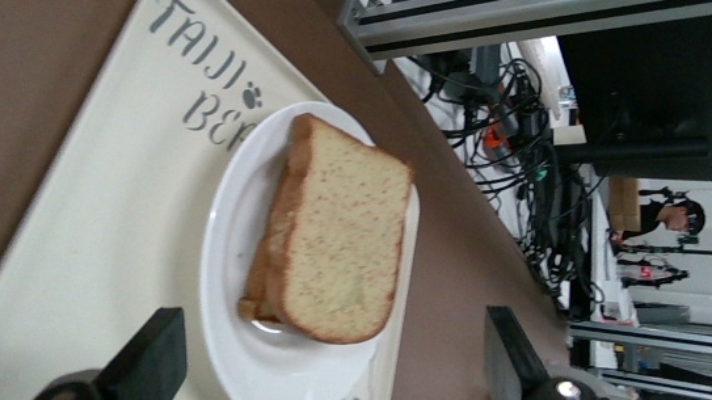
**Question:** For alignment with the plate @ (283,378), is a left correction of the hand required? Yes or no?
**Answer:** Yes

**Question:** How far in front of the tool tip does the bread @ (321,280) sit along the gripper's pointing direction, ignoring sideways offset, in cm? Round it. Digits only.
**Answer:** 17

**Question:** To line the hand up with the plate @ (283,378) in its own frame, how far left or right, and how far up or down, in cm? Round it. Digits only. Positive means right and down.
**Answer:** [-5, 13]

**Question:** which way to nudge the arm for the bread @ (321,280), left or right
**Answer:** left

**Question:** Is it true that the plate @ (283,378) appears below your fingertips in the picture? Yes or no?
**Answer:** Yes

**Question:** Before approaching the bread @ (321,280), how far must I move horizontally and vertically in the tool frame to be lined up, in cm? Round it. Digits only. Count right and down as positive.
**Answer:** [-2, 5]

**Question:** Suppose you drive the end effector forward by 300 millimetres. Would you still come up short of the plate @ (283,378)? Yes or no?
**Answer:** No

